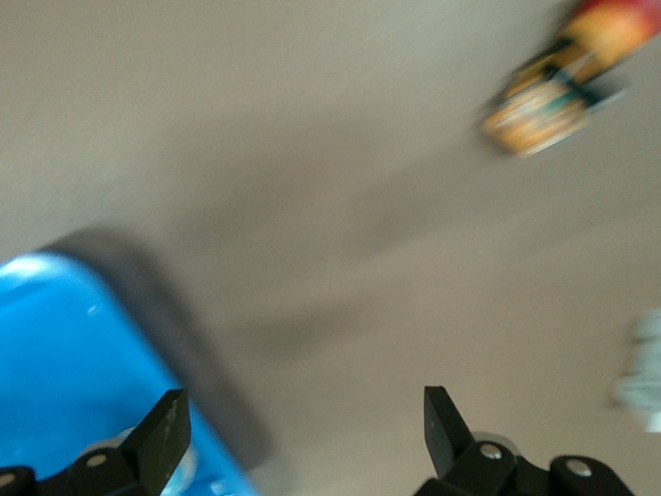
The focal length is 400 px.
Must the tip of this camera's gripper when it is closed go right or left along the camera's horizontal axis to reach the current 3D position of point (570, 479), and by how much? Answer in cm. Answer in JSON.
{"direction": "right", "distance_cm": 6.6}

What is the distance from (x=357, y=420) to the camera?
0.302 meters

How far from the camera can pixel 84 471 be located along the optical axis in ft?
0.325

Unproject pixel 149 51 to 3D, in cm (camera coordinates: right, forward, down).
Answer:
(-9.7, 20.9, -10.5)

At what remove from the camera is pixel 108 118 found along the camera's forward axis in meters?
0.221

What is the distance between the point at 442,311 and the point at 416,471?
0.150m

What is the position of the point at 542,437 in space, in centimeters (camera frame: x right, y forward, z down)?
(16.4, 30.9, 14.7)

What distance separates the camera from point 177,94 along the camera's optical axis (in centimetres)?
21.7

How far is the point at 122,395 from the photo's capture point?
0.284 meters

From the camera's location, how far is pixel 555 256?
0.253 metres

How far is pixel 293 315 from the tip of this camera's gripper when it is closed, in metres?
0.107

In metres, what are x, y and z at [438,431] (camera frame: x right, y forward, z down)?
(0.034, 0.128, 0.058)

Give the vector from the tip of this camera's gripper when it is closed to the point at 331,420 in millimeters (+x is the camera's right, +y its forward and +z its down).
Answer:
(9, 138, 70)

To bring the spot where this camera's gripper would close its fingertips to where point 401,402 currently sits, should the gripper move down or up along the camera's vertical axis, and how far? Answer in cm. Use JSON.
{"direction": "down", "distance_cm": 5.4}

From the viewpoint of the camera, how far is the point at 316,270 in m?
0.256

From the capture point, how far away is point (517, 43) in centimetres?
20.8

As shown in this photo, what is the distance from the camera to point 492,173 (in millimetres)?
233

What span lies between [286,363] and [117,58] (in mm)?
212

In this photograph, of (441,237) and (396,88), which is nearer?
(396,88)

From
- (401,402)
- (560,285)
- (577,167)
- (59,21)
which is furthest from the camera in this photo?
(401,402)

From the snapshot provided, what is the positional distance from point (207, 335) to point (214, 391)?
0.158 ft

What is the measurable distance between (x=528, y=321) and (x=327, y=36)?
0.219 m

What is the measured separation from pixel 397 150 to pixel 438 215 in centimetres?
4.7

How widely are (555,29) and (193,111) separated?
0.644 ft

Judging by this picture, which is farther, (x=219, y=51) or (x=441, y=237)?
(x=441, y=237)

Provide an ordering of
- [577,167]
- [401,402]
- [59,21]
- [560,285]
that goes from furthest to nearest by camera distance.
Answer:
[401,402] → [560,285] → [577,167] → [59,21]

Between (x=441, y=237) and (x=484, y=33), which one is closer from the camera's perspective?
(x=484, y=33)
